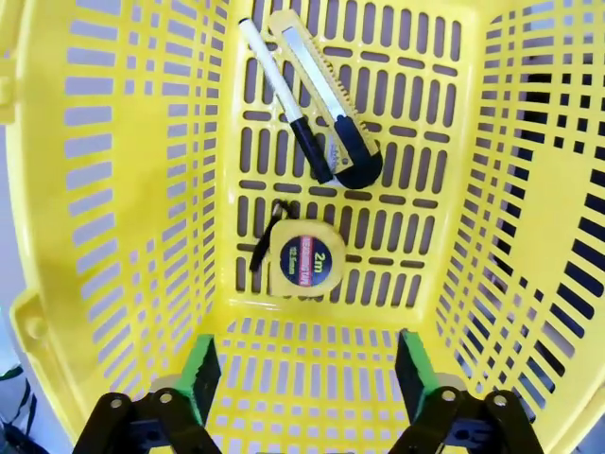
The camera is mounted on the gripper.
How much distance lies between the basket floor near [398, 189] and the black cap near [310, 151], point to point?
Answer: around 7.6 cm
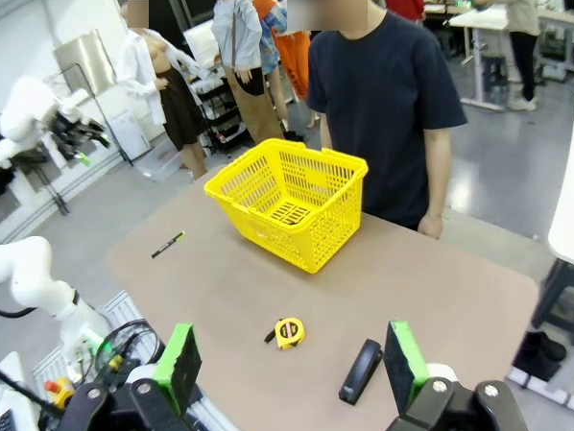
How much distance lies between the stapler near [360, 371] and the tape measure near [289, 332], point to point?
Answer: around 18.2 cm
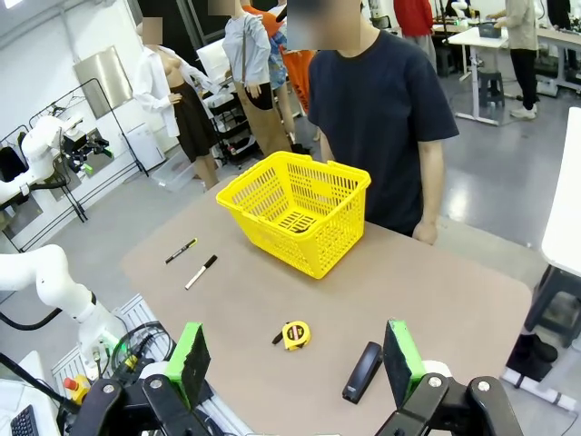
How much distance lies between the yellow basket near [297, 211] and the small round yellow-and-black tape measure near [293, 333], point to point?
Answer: around 44.4 cm
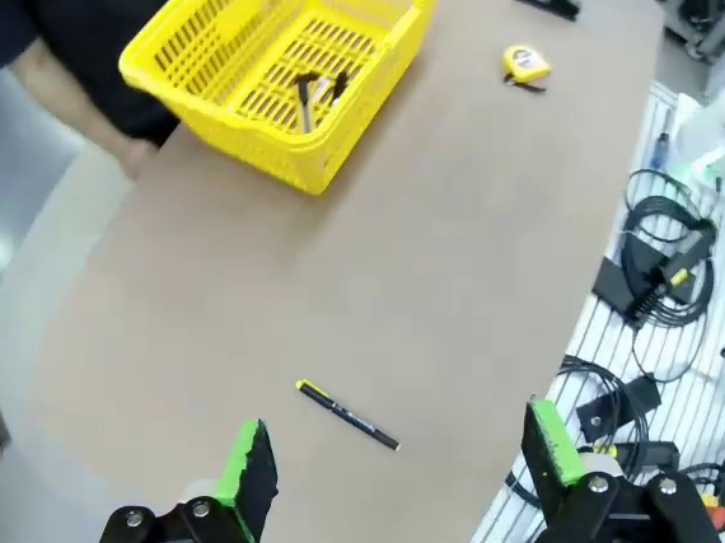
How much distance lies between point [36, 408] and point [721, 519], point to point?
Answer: around 101.1 cm
